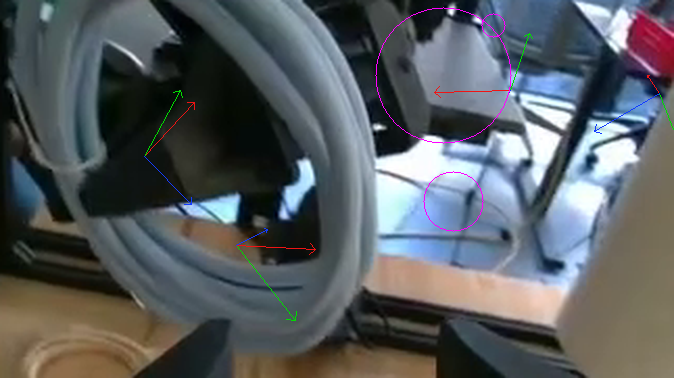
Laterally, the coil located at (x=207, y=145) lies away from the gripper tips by 39mm left.
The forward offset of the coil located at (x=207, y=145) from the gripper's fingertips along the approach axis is 152mm.
